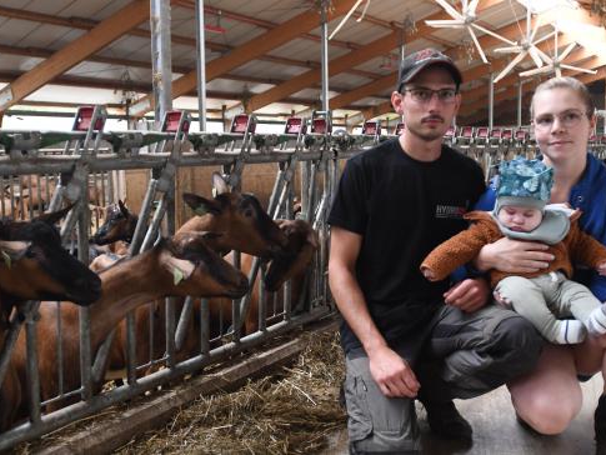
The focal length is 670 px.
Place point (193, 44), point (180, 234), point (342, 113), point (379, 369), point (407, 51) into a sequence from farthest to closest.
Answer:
point (342, 113)
point (407, 51)
point (193, 44)
point (180, 234)
point (379, 369)

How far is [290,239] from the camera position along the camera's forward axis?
144 inches

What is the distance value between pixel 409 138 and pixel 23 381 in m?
1.81

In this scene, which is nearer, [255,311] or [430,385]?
[430,385]

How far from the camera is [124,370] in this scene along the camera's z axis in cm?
317

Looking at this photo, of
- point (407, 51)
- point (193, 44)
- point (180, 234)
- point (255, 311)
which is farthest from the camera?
point (407, 51)

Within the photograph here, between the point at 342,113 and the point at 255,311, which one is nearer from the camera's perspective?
the point at 255,311

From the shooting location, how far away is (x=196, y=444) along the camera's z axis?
2.65 metres

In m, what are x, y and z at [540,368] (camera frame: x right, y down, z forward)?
(0.82, 0.48, 2.29)

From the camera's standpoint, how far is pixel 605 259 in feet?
7.39

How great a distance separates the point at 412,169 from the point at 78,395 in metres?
1.67

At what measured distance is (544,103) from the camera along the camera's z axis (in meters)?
2.47

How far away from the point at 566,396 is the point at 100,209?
3.45 meters

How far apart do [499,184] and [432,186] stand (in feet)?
0.96

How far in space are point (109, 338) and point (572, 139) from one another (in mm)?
1978

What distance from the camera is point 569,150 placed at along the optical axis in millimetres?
2431

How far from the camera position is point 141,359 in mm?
3274

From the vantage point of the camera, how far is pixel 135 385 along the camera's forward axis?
2.86 metres

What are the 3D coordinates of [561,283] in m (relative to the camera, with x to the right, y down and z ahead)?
(0.86, 0.19, 2.22)

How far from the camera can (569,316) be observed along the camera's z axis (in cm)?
226

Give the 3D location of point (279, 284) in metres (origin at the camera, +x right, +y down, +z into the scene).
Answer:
(-0.13, 0.31, 3.68)

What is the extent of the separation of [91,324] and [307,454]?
992mm

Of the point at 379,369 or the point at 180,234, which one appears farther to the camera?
the point at 180,234
